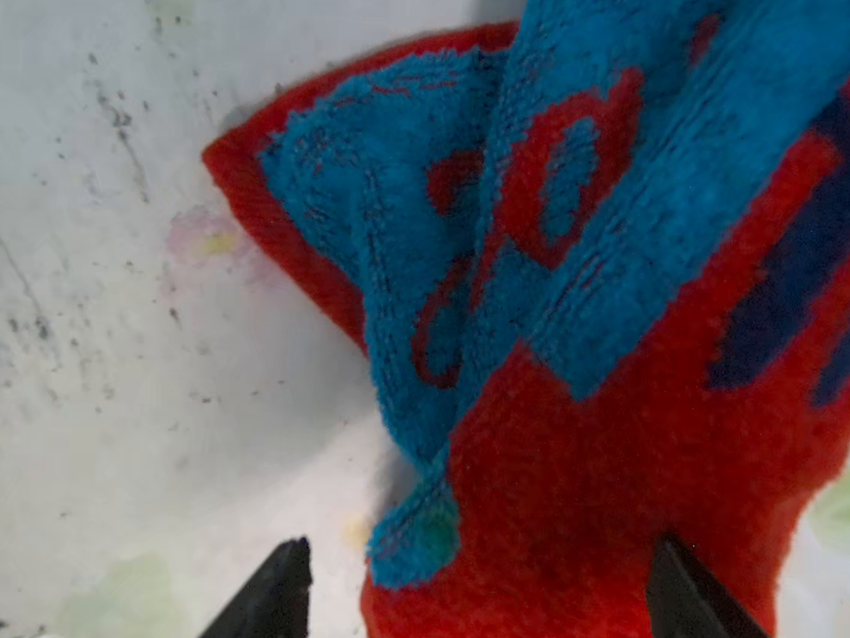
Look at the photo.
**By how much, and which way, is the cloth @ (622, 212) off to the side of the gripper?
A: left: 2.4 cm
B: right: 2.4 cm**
B

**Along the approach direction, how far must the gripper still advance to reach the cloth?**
1.5 cm

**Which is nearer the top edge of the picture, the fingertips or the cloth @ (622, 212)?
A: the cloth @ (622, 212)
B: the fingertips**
A

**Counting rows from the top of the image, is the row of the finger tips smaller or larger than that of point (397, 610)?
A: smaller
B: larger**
A

